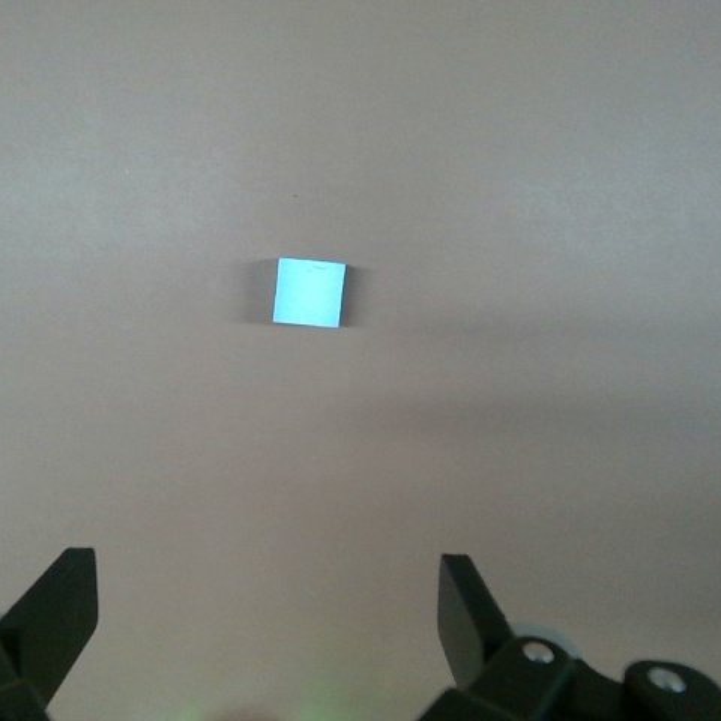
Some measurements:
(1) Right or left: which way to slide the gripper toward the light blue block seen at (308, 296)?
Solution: Right
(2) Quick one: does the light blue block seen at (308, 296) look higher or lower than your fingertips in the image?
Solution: Higher
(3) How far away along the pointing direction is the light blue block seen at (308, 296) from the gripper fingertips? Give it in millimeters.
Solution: About 385 mm
